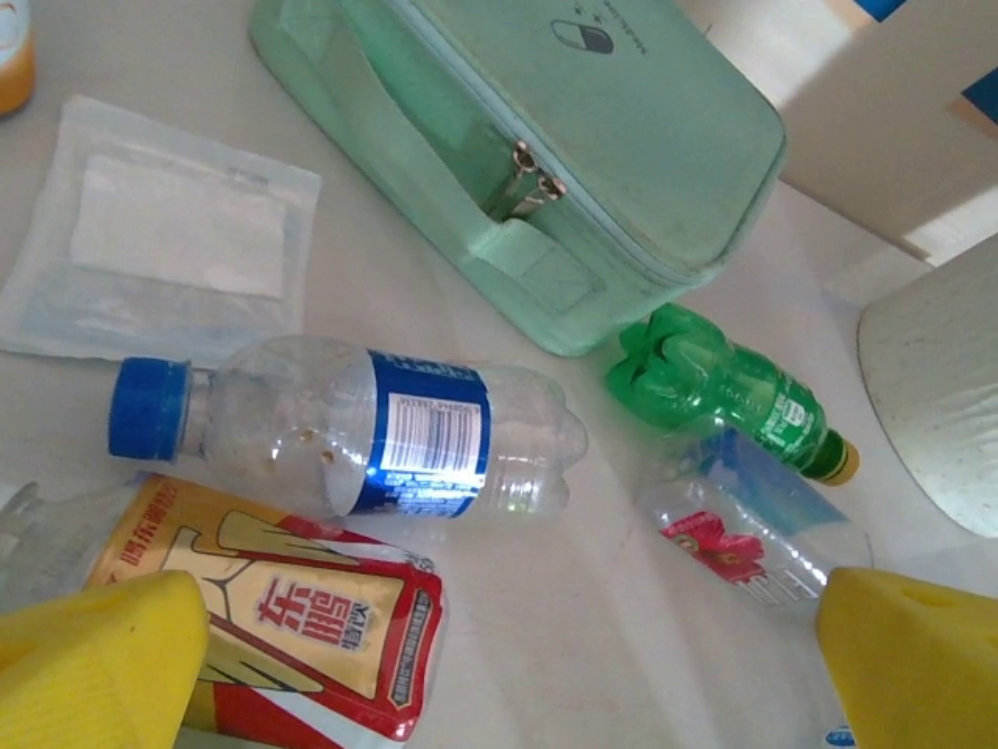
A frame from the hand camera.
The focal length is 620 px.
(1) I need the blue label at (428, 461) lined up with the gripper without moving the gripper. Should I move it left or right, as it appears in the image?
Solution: right
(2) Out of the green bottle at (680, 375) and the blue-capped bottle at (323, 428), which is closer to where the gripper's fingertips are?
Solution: the blue-capped bottle
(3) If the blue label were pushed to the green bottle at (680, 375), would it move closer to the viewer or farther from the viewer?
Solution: farther
